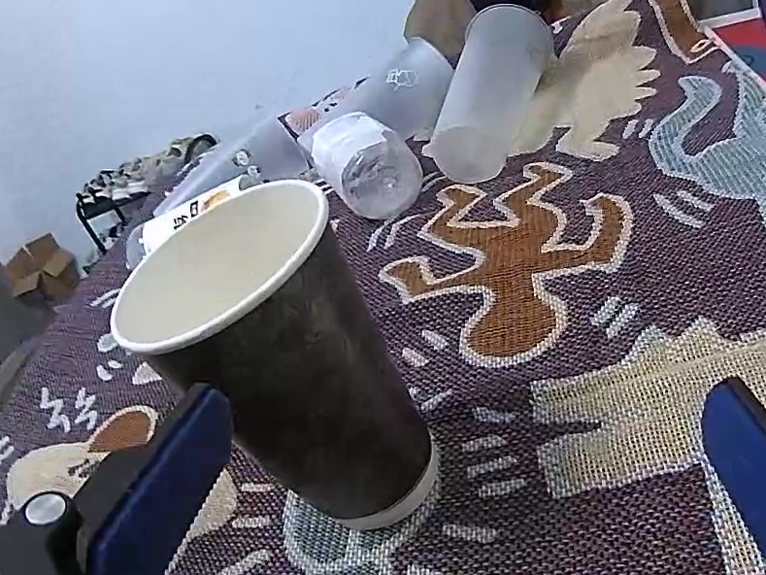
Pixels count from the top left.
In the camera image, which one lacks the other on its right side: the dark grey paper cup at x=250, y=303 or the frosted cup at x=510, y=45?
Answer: The frosted cup
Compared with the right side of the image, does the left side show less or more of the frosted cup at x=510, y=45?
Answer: Less
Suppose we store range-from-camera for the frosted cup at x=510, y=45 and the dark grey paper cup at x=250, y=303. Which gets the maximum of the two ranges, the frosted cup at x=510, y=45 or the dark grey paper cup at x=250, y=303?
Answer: The frosted cup
